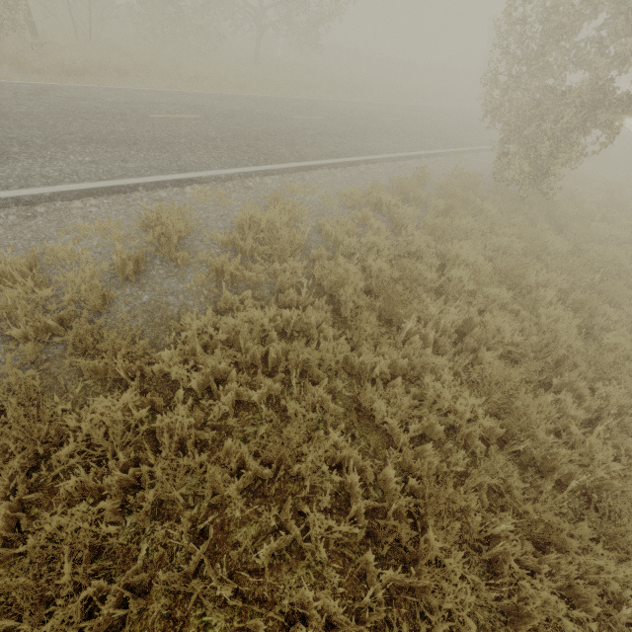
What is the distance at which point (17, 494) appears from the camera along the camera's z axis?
8.14 ft

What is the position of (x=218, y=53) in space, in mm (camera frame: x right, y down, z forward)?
(-6190, -16684, 20109)

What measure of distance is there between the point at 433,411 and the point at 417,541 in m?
1.39

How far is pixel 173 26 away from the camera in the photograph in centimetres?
1764

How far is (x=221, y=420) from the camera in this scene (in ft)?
11.3

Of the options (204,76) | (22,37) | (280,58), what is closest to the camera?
(22,37)

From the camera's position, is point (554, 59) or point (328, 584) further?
point (554, 59)

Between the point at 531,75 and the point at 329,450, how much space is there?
1351 centimetres

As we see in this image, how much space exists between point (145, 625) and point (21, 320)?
311 centimetres

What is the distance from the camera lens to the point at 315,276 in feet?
16.5

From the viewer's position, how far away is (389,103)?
18891 millimetres

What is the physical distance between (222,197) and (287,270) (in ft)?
9.32

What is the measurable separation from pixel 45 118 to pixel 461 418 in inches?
414

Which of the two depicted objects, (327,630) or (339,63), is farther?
(339,63)

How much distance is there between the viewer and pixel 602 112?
7.59 metres

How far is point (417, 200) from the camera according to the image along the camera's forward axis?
8406mm

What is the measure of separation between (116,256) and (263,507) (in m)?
3.63

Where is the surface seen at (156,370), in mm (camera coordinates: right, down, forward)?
(-1776, 610, 3520)

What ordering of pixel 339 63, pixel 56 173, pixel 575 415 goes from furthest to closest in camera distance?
pixel 339 63, pixel 56 173, pixel 575 415

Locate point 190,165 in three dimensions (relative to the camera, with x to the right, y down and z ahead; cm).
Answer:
(-285, -341, 715)

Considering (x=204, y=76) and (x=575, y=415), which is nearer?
(x=575, y=415)
